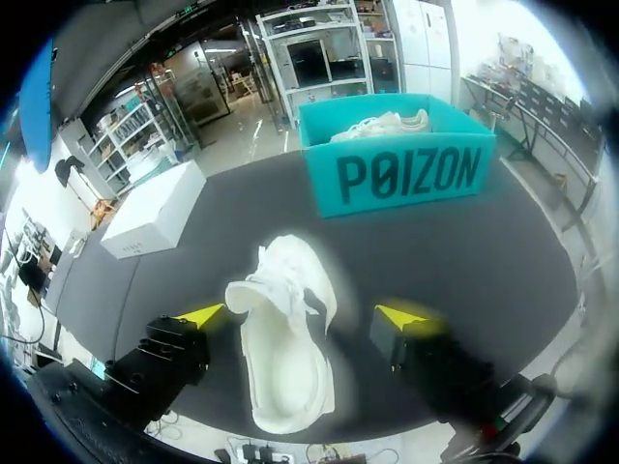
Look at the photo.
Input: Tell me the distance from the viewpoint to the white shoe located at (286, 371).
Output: 0.2 m
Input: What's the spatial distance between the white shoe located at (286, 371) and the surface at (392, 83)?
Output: 3.2 m
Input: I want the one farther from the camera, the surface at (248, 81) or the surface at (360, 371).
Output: The surface at (248, 81)
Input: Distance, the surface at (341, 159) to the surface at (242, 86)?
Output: 6.2 m
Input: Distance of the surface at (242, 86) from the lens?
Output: 4.6 m
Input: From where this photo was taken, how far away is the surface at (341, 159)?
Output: 0.3 m
